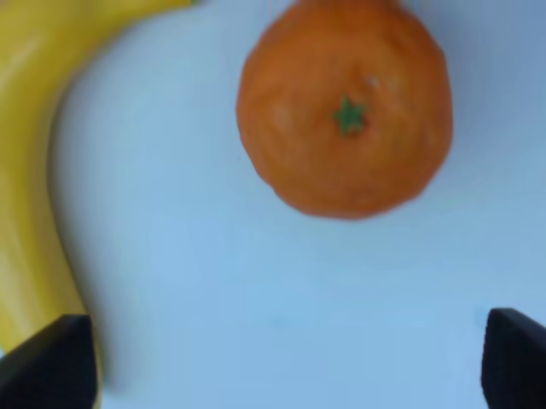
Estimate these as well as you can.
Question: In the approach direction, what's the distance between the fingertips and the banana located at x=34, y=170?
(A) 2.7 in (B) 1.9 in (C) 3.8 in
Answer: (C)

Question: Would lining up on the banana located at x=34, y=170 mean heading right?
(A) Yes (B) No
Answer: (B)

